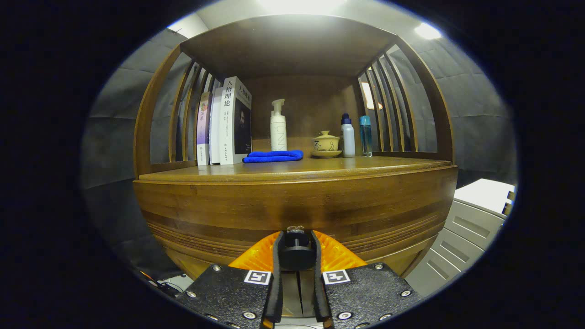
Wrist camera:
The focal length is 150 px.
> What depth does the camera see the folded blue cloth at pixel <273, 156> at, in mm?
349 mm.
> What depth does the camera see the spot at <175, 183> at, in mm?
143 mm.
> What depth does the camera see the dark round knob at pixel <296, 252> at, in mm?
111 mm.
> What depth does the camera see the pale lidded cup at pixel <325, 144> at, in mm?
379 mm.
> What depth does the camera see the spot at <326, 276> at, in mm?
63 mm.
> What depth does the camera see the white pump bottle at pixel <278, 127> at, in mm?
384 mm.
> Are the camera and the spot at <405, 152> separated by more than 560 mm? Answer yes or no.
No.
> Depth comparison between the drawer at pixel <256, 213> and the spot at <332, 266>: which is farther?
The drawer at pixel <256, 213>.
